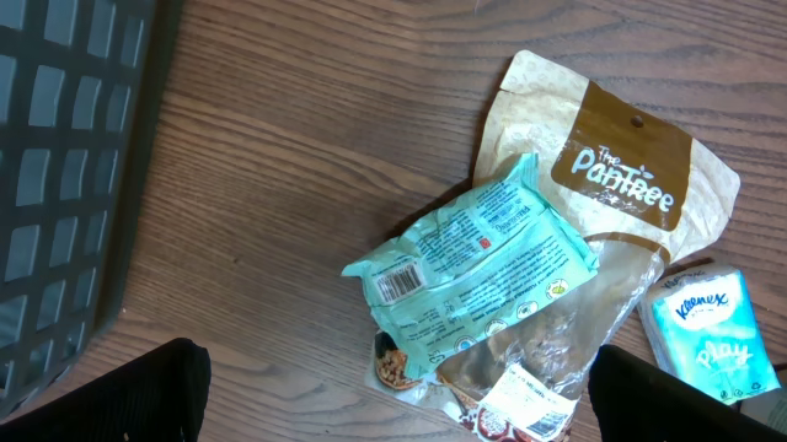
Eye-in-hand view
**Relative to the fingertips, is the teal packet near [490, 257] or the brown PanTree pouch nearer?**
the teal packet

